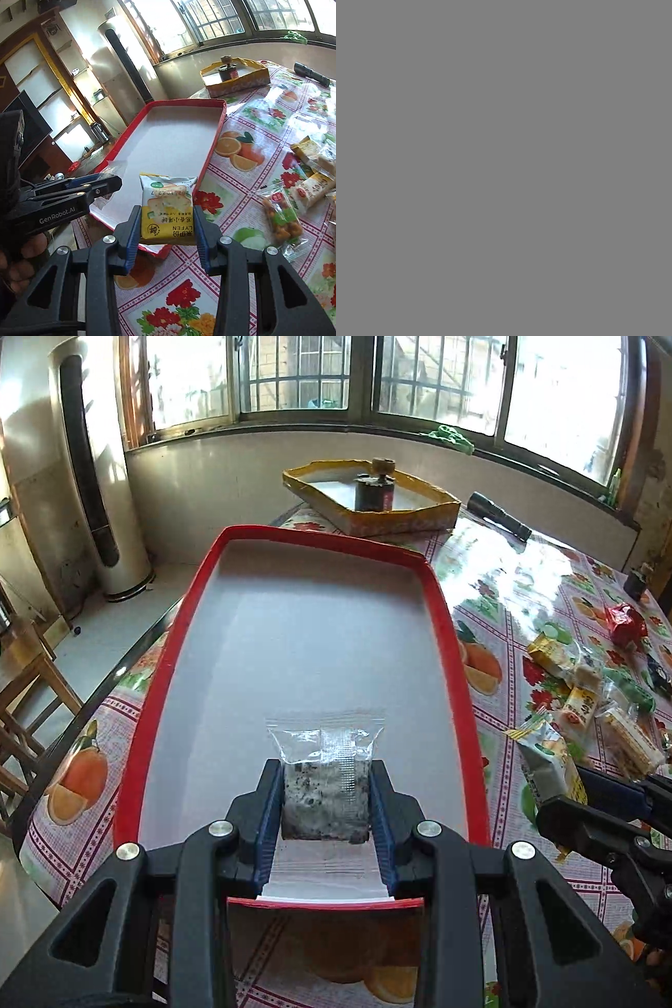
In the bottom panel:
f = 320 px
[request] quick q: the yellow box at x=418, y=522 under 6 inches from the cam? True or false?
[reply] false
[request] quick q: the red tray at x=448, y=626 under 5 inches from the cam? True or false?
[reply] false
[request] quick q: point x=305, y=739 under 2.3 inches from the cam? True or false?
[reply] false
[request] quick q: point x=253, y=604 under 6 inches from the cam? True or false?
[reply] false
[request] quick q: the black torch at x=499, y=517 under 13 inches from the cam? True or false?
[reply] false
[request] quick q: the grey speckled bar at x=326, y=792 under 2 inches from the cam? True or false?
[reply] false
